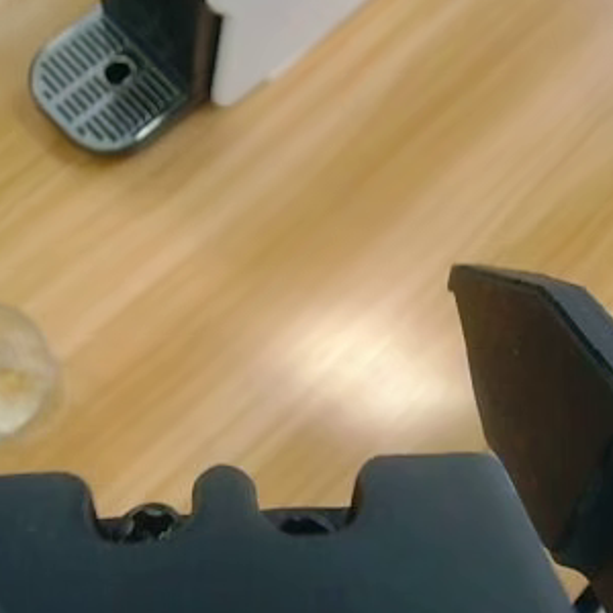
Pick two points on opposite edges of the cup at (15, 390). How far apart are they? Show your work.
True size ≈ 7.4 cm
Edges: (10, 436), (25, 315)
Apparent size = √((25 - 10)² + (436 - 315)²) = 122 px
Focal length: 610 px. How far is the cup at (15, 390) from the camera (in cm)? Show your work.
Depth = focal length × true size / apparent size = 610 × 7.4 / 122 = 37.0 cm
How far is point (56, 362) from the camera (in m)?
0.368
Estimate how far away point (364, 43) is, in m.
0.429
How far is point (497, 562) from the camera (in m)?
0.051
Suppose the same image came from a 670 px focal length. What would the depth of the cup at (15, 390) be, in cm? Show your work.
Depth = focal length × true size / apparent size = 670 × 7.4 / 122 = 40.6 cm
